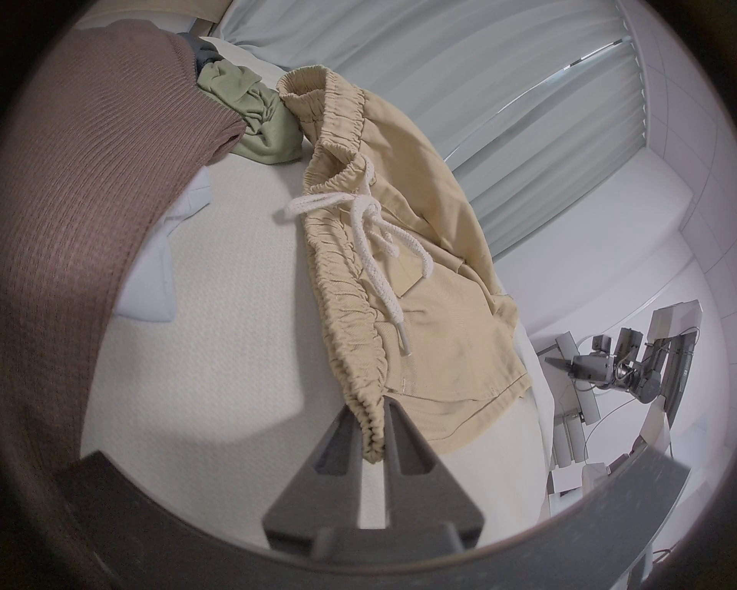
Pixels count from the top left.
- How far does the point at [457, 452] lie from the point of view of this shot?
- It's about 10.4 cm away.
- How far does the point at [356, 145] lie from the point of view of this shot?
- It's about 11.9 cm away.
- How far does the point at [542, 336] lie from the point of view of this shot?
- It's about 176.2 cm away.
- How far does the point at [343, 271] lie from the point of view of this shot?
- It's about 10.0 cm away.
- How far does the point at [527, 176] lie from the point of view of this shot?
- It's about 110.5 cm away.
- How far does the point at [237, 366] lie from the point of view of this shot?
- It's about 5.7 cm away.
